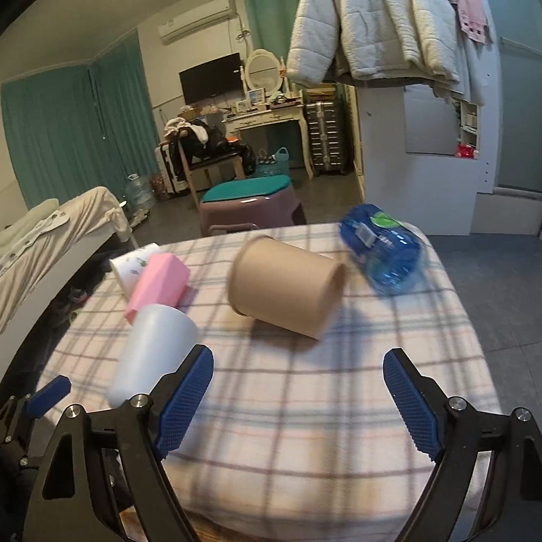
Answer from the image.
Turn this picture upside down. Is the tan cup seen at (286, 286) then on the right or left of the blue packet seen at (383, 254)?
right

In image coordinates where x increases rightward, what sign, positive or negative, does the horizontal displacement from the blue packet seen at (383, 254) to the tan cup seen at (286, 286) have?
negative

